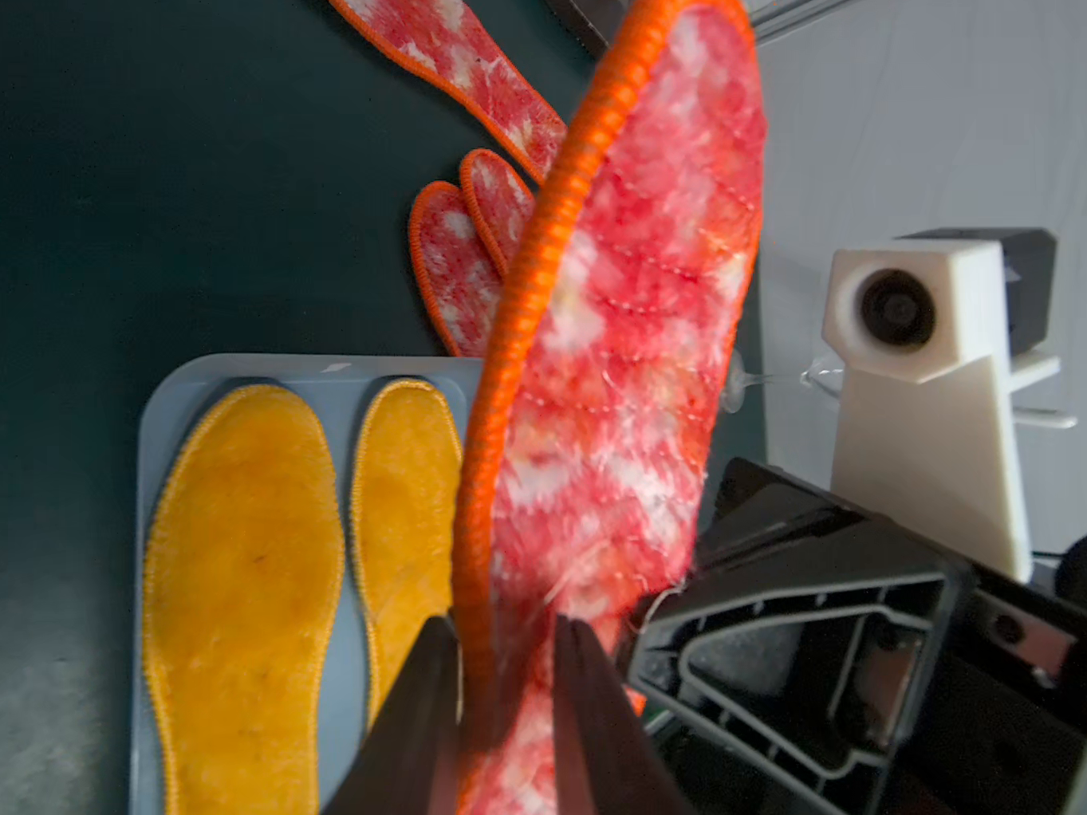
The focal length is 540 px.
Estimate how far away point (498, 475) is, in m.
0.094
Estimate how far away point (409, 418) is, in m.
0.286
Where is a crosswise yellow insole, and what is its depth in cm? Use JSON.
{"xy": [244, 547], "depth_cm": 22.3}
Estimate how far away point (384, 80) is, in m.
0.302
